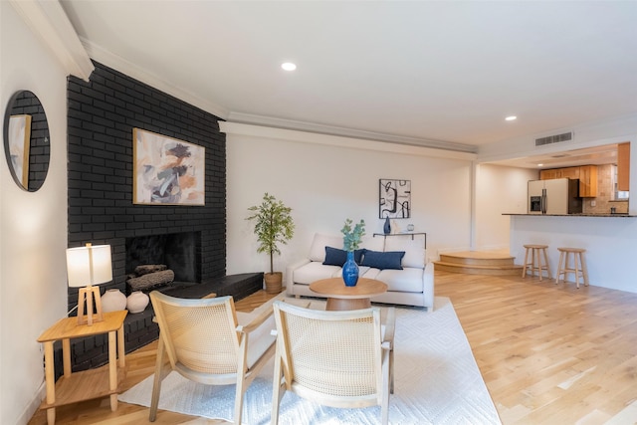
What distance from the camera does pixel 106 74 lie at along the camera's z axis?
119 inches

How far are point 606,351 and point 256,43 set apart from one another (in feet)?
13.5

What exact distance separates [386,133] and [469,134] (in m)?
1.59

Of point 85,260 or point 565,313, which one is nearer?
point 85,260

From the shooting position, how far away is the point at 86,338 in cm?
247

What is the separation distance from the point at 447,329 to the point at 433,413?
1.47m

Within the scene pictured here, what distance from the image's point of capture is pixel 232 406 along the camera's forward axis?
2.11m

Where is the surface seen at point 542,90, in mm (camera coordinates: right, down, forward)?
(2678, -1461, 3822)

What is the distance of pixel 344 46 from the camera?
2.80m

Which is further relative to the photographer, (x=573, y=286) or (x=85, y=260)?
(x=573, y=286)

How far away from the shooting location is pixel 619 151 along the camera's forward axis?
5090 millimetres

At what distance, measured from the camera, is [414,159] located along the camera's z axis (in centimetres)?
669

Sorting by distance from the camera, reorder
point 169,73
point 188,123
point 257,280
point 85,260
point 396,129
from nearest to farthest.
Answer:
point 85,260
point 169,73
point 188,123
point 257,280
point 396,129

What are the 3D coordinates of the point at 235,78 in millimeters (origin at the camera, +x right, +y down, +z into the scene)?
(-921, -1489, 3549)

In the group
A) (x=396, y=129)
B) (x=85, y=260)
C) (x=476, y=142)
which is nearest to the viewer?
(x=85, y=260)

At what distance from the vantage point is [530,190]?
8.40 metres

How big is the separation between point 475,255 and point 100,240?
637 centimetres

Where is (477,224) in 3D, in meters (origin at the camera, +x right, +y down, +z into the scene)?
(3.70, 0.28, 7.46)

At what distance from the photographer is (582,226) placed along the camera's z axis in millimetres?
5480

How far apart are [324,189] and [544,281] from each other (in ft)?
13.6

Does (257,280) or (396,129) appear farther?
(396,129)

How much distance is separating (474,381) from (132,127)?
385cm

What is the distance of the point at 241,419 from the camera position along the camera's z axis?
1.87 metres
